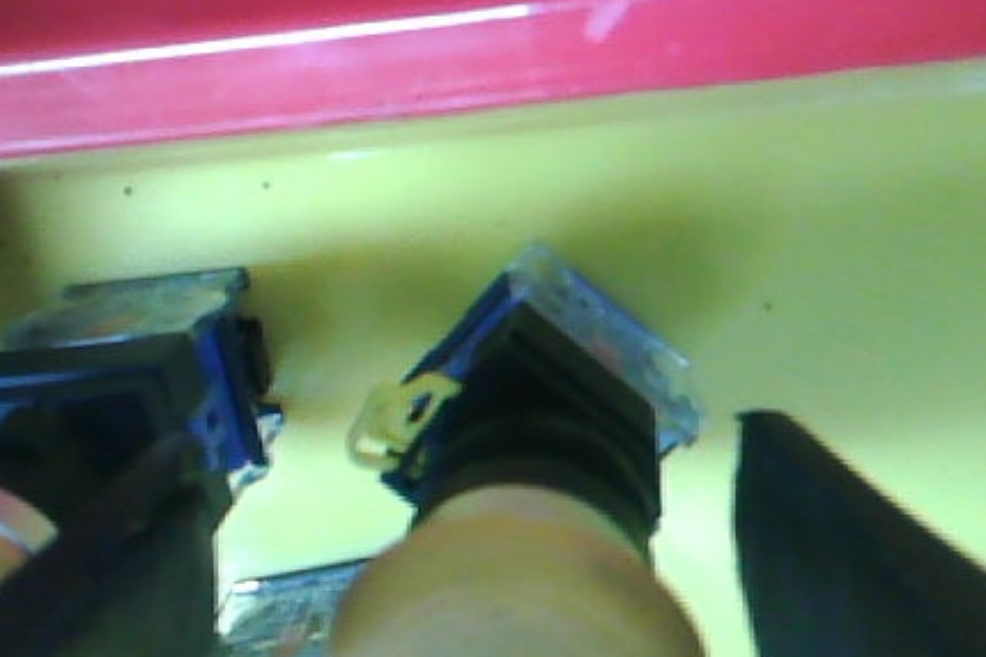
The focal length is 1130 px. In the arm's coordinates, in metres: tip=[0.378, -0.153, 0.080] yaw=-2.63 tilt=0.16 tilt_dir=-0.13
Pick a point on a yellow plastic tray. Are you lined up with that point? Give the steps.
Yellow plastic tray: pixel (929, 279)
Where the gripper would land: (490, 516)
Error right in the picture ≈ 0.058 m
Error up in the picture ≈ 0.004 m
Picture right, in the arm's axes = (cos(yaw), sin(yaw)) = (cos(-2.63), sin(-2.63)) = (-0.872, -0.490)
Picture up, in the arm's axes = (-sin(yaw), cos(yaw)) = (0.490, -0.872)
Move = error right * picture right + error up * picture up = 0.058 * (-0.872, -0.490) + 0.004 * (0.490, -0.872) = (-0.049, -0.032) m
New position = tip + move = (0.378, -0.153) + (-0.049, -0.032) = (0.329, -0.185) m
Length of the move = sqrt((-0.049)^2 + (-0.032)^2) = 0.059 m
Lined up (within 0.02 m)? 0.059 >= 0.02, so no
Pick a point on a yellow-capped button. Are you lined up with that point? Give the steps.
Yellow-capped button: pixel (520, 612)
Where the gripper would land: (490, 516)
Error right in the picture ≈ 0.004 m
Error up in the picture ≈ -0.002 m
Picture right, in the arm's axes = (cos(yaw), sin(yaw)) = (cos(-2.63), sin(-2.63)) = (-0.872, -0.490)
Picture up, in the arm's axes = (-sin(yaw), cos(yaw)) = (0.490, -0.872)
Move = error right * picture right + error up * picture up = 0.004 * (-0.872, -0.490) + (-0.002) * (0.490, -0.872) = (-0.004, 0.000) m
New position = tip + move = (0.378, -0.153) + (-0.004, 0.000) = (0.374, -0.153) m
Length of the move = sqrt((-0.004)^2 + 0.000^2) = 0.004 m
Lined up (within 0.02 m)? 0.004 < 0.02, so yes
